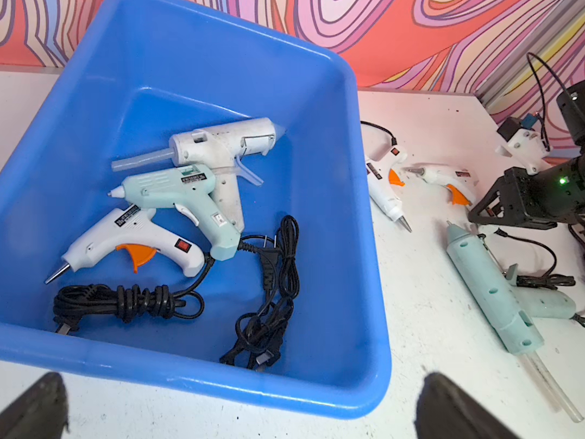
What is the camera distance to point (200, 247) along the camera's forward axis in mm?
398

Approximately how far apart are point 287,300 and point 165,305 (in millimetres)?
130

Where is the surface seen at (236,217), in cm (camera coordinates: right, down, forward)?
(-6.7, -0.4, 41.7)

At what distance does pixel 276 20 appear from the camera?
1.793ft

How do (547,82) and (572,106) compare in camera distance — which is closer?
(572,106)

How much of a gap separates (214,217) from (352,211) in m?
0.14

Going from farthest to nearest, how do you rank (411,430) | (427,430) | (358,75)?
(358,75) → (411,430) → (427,430)

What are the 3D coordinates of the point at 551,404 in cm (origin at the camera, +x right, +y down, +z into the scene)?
(29.9, 20.1, 49.7)

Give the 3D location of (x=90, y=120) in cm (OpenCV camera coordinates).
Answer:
(-21.2, -9.7, 34.9)

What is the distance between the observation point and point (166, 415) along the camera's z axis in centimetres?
32.0

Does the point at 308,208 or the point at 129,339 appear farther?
the point at 308,208

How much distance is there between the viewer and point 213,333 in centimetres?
36.6

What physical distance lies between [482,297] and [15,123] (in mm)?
610

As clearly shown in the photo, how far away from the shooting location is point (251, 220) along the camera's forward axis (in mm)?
448

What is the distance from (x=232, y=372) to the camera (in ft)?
0.78

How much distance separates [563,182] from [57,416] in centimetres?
57.1

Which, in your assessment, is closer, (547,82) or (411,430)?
(411,430)

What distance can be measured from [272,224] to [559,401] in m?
0.39

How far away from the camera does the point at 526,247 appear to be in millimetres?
630

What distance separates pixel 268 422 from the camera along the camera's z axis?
13.90 inches

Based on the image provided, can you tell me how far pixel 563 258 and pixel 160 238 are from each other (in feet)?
2.06

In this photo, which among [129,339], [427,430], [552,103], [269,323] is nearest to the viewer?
[427,430]

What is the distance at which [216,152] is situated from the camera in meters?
0.44
